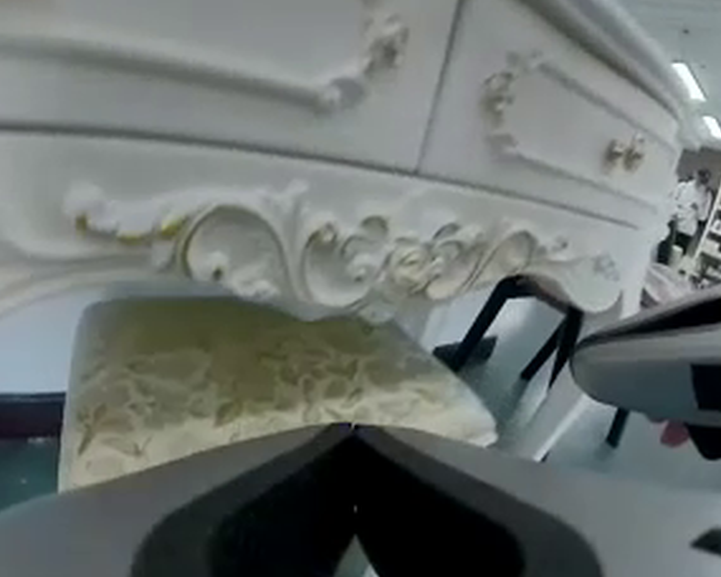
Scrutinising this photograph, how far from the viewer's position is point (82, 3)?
90 mm

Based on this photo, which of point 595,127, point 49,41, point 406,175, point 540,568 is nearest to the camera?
point 540,568

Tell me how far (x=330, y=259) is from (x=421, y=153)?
0.251 ft

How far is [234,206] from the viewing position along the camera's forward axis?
0.153 m

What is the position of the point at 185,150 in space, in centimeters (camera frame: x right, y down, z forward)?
(-6.9, -5.3, 13.6)

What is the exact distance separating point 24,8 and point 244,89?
0.284ft

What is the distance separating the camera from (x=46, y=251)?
120mm

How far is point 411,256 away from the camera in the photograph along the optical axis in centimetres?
21.9

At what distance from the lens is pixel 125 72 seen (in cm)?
10.9

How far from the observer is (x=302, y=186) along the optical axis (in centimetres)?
16.8

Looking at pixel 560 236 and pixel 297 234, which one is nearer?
pixel 297 234

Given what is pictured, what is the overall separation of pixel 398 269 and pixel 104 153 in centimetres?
15.7

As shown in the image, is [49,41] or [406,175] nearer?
[49,41]

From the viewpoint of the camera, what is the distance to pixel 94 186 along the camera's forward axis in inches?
4.81

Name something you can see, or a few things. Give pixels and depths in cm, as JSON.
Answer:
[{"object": "white dressing table", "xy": [51, 77], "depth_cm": 9.6}]

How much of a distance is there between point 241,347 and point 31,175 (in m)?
0.238

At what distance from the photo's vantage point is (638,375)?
0.455 feet

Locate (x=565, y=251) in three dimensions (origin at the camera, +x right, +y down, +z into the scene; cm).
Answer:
(18.2, -2.9, 31.5)
